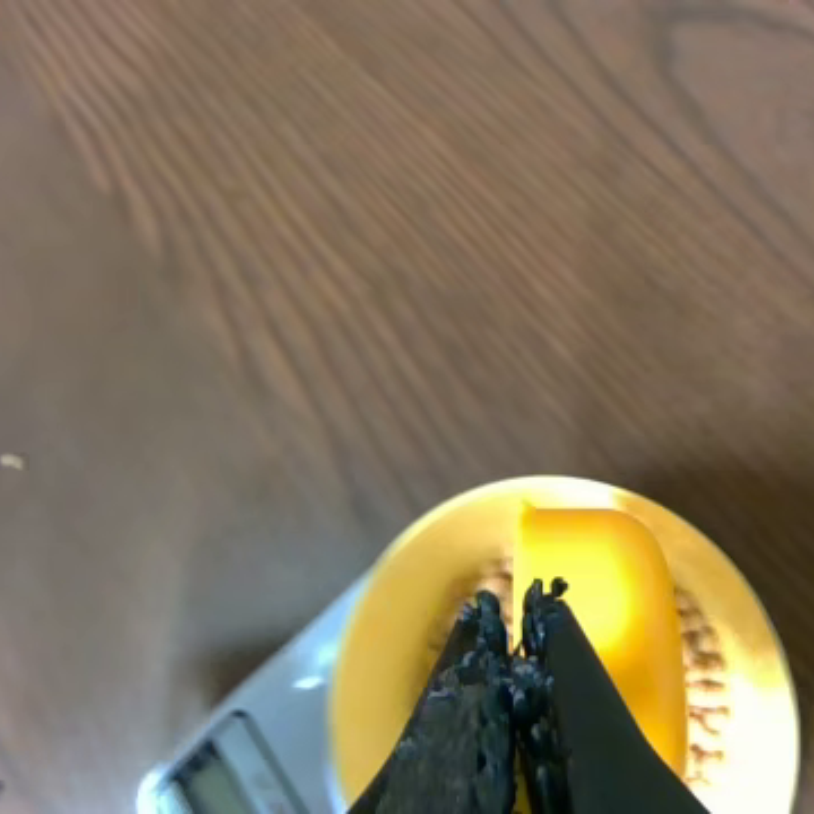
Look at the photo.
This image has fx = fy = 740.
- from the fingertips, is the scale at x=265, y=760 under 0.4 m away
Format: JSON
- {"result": true}
